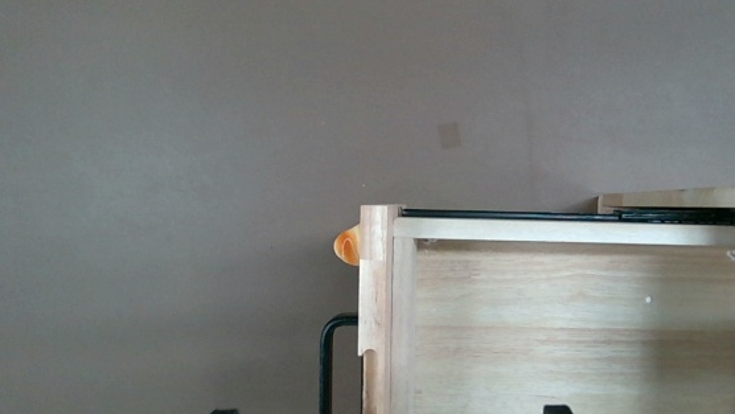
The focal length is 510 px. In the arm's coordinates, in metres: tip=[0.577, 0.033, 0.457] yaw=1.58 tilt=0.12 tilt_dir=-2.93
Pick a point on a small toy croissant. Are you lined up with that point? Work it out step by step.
Small toy croissant: at (348, 240)
Spot straight below the gripper: (415, 285)
Offset right in the picture ~ -0.086 m
Offset up in the picture ~ 0.017 m
Picture right, in the arm's axes = (cos(yaw), sin(yaw)) = (cos(1.58), sin(1.58)) = (-0.009, 1.000)
Picture up, in the arm's axes = (-sin(yaw), cos(yaw)) = (-1.000, -0.009)
Move = offset right * picture right + offset up * picture up = -0.086 * (-0.009, 1.000) + 0.017 * (-1.000, -0.009) = (-0.016, -0.086) m
New position = tip + move = (0.577, 0.033) + (-0.016, -0.086) = (0.561, -0.053) m
Length of the move = sqrt((-0.016)**2 + (-0.086)**2) = 0.087 m
Lined up (within 0.02 m)? 0.087 >= 0.02, so no
